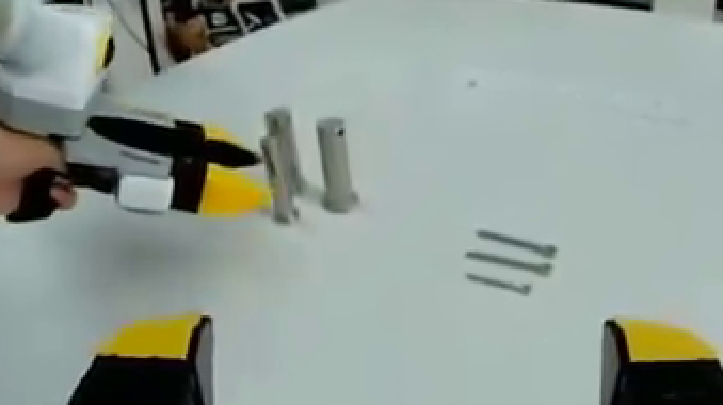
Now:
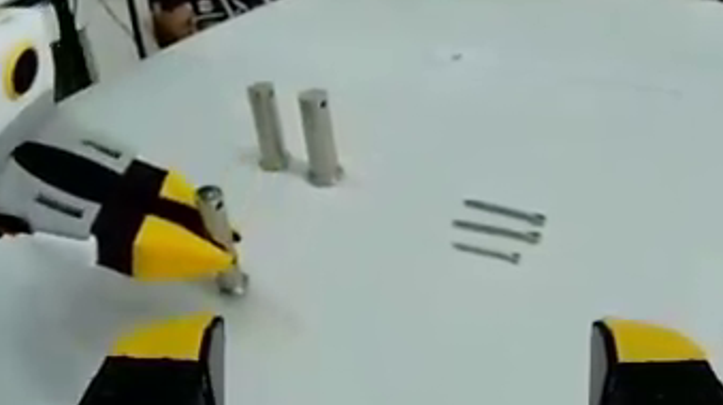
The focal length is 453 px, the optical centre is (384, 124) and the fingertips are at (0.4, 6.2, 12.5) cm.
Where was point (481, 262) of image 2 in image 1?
[492, 293]
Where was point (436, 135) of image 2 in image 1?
[449, 162]
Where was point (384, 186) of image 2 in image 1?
[397, 211]
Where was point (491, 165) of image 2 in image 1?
[503, 191]
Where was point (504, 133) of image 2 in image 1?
[517, 161]
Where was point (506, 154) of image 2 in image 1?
[519, 183]
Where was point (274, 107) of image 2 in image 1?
[291, 134]
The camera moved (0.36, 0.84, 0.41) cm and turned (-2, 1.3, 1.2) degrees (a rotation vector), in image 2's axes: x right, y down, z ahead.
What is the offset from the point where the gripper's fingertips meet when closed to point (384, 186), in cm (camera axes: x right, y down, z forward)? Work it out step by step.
Match in image 1: (397, 211)
Lens distortion: too large to triangulate
Estimated depth ~ 30.4 cm
Right of the camera = (x - centre x) * depth / focal length = (384 - 384) * 30.4 / 453 = 0.0 cm
Down from the camera = (y - centre y) * depth / focal length = (186 - 124) * 30.4 / 453 = 4.2 cm
Offset = (right, down, depth) - fingertips = (0.0, 4.2, 30.4) - (0.4, 6.2, 12.5) = (-0.4, -2.0, 17.9) cm
Is that point where the fingertips would close? no
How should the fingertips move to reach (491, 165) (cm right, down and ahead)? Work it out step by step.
Match in image 1: (503, 191)
Lens distortion: too large to triangulate
Estimated depth ~ 31.7 cm
Right of the camera = (x - centre x) * depth / focal length = (491 - 384) * 31.7 / 453 = 7.5 cm
Down from the camera = (y - centre y) * depth / focal length = (165 - 124) * 31.7 / 453 = 2.9 cm
Offset = (right, down, depth) - fingertips = (7.5, 2.9, 31.7) - (0.4, 6.2, 12.5) = (7.1, -3.3, 19.2) cm
Is that point where the fingertips would close? no
